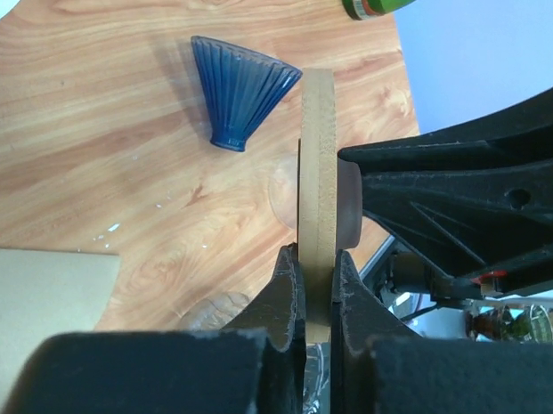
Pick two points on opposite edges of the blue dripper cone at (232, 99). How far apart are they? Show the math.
True span ≈ 8.2 cm
Edges: (218, 146), (248, 49)
Span in the image = √((248 - 218)² + (146 - 49)²) = 102 px
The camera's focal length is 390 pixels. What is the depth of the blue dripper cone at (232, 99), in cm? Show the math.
Depth = focal length × true span / span in the image = 390 × 8.2 / 102 = 31.4 cm
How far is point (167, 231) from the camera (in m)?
0.305
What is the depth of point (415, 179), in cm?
16.2
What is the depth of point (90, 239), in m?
0.259
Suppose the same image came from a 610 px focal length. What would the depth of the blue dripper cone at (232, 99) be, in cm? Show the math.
Depth = focal length × true span / span in the image = 610 × 8.2 / 102 = 49.0 cm
